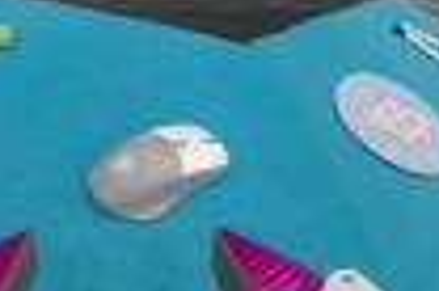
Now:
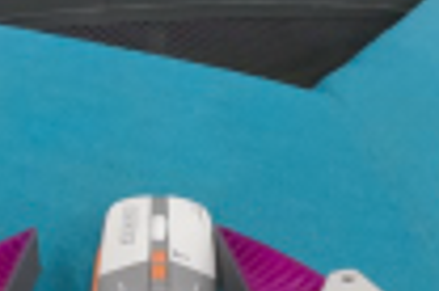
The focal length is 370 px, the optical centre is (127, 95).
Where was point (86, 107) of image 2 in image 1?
[103, 42]
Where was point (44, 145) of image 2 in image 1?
[79, 57]
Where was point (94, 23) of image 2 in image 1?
[102, 9]
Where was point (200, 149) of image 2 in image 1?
[168, 62]
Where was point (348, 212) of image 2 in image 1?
[254, 95]
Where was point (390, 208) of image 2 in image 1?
[284, 98]
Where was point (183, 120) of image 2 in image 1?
[160, 49]
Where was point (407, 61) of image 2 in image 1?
[325, 34]
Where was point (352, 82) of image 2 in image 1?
[274, 40]
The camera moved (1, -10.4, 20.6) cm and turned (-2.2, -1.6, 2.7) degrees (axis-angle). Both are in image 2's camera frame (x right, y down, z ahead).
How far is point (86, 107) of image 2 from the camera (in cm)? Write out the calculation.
Same point in image 1: (103, 42)
Lens distortion: small
With the camera's turn undone = (103, 42) rotated by (2.2, 1.6, -2.7) degrees = (110, 28)
Shift in y = 28 − 107 = -79 px
Pixels from centre = 28 − 95 = -67 px
Depth = (focal length × move down − pixels from centre × move ahead) ÷ shift = (370 × (-10.4) − (-67) × 20.6) ÷ (-79) = (-3848 − (-1380.2)) ÷ (-79) = -2467.8 ÷ (-79) = 31.2 cm
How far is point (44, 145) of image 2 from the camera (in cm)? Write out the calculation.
Same point in image 1: (79, 57)
Lens distortion: small
With the camera's turn undone = (79, 57) rotated by (2.2, 1.6, -2.7) degrees = (87, 45)
Shift in y = 45 − 145 = -100 px
Pixels from centre = 45 − 95 = -50 px
Depth = (focal length × move down − pixels from centre × move ahead) ÷ shift = (370 × (-10.4) − (-50) × 20.6) ÷ (-100) = (-3848 − (-1030)) ÷ (-100) = -2818 ÷ (-100) = 28.2 cm
